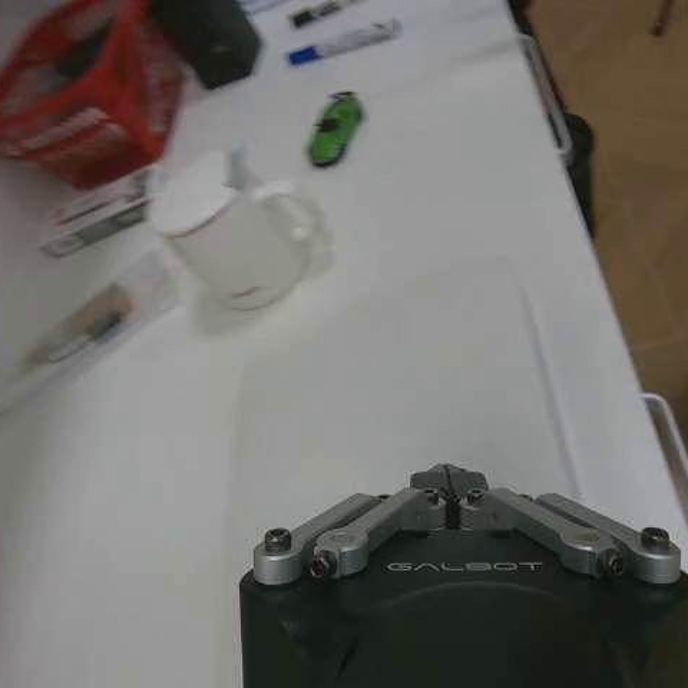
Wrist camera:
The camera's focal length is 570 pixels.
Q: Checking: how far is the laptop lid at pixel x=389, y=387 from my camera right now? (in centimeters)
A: Roughly 37.2 centimeters from the viewpoint.
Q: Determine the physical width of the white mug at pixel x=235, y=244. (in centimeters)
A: I'd put it at 10.3 centimeters.
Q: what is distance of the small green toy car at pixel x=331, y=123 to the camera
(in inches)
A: 21.2 inches, roughly.
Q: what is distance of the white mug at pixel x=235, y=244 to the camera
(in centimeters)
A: Around 41.0 centimeters.
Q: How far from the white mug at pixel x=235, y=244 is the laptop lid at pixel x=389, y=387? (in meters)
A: Somewhere around 0.157 meters.
